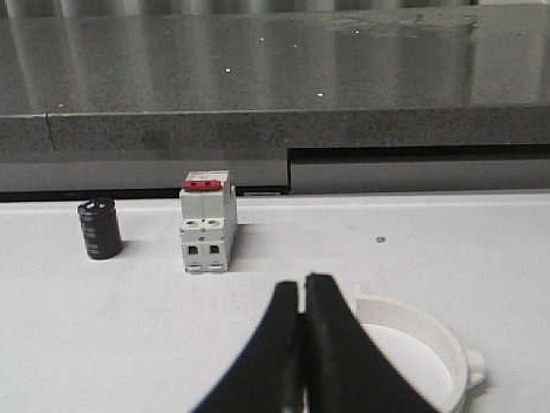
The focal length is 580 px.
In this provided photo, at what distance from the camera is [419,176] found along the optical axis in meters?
0.592

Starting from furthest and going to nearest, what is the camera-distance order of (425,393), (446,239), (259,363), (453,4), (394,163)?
(453,4) → (394,163) → (446,239) → (425,393) → (259,363)

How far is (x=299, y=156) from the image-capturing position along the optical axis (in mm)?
601

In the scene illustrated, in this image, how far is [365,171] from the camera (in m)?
0.594

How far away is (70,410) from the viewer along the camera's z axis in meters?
0.365

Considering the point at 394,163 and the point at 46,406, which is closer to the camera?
the point at 46,406

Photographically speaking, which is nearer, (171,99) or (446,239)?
(446,239)

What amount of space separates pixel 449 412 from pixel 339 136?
0.293 meters

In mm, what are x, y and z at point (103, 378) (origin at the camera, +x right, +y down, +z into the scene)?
(-109, 109, 386)

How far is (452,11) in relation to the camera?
1008mm

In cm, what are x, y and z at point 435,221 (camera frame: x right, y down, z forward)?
(15.1, 1.4, 53.9)

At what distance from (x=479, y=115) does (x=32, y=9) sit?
94.7cm

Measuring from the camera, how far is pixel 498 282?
452 millimetres

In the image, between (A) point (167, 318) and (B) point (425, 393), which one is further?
(A) point (167, 318)

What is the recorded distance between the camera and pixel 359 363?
82mm

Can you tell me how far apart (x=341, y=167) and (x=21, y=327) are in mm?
323

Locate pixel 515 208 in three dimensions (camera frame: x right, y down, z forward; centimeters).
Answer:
(23.3, 0.2, 55.3)

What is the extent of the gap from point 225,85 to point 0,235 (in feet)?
0.878

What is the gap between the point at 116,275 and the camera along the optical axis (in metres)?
0.491

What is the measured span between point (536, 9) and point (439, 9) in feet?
0.542

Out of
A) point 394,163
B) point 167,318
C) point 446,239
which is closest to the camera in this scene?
point 167,318

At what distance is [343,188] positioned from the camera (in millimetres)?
605
